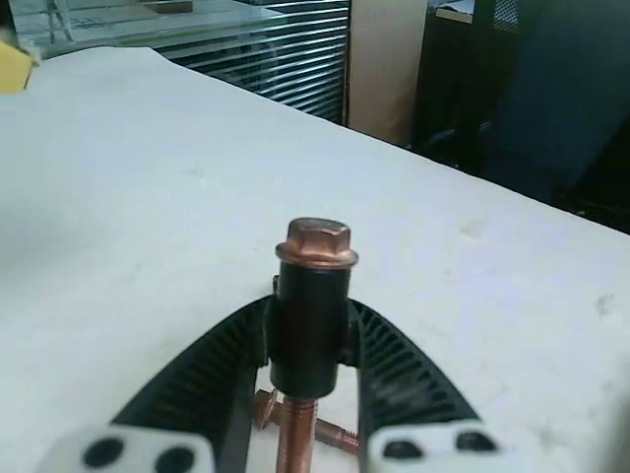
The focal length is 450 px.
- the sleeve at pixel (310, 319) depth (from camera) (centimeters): 11.8
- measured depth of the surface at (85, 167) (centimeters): 39.7
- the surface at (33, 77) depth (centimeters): 55.4
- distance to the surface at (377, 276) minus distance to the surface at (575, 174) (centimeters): -8.7
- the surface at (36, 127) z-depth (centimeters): 44.9
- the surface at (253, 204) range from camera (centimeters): 37.3
